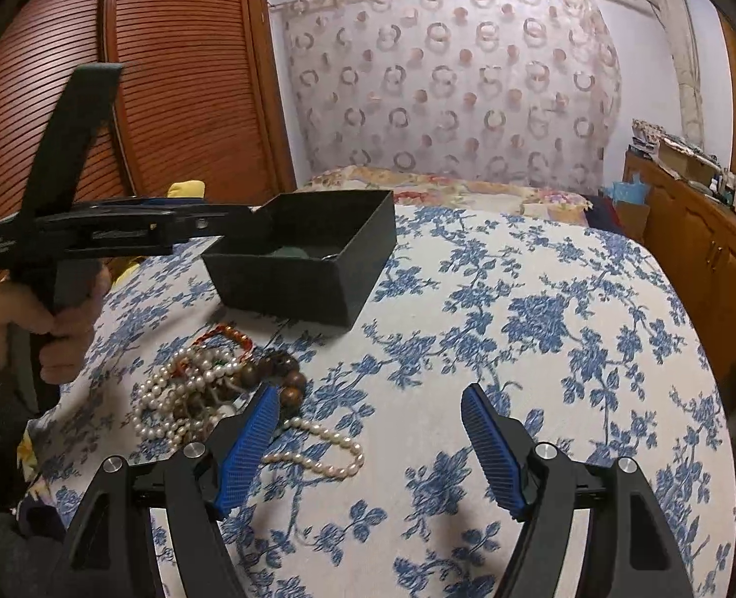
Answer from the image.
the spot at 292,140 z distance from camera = 208 centimeters
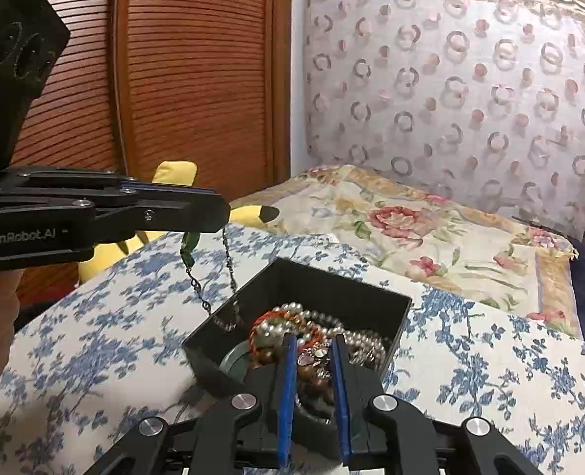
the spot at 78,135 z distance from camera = 68 centimeters
